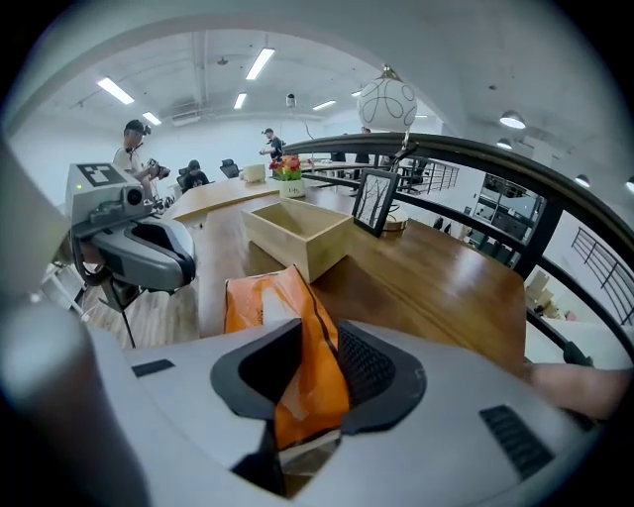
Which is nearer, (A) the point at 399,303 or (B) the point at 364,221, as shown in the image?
(A) the point at 399,303

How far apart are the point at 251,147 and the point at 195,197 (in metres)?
4.486

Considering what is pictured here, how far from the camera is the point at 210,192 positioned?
904 millimetres

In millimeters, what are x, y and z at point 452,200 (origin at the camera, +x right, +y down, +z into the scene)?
(4197, -1537, 3637)

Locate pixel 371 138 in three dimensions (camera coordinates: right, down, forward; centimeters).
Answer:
(21.7, -45.1, 50.4)

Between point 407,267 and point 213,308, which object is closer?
point 213,308

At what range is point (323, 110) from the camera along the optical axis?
14.320 ft

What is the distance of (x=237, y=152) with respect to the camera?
3.867m

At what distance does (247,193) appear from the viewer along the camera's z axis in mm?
754

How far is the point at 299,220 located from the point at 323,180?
63.1 cm

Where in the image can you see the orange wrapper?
(320, 367)

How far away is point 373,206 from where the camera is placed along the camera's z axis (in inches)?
13.70

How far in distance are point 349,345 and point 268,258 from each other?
0.251 metres

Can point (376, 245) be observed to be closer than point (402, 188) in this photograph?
Yes

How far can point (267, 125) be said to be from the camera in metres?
3.939

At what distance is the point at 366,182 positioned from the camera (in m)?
0.361

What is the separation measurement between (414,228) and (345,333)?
1.364 ft

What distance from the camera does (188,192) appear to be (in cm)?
108.2
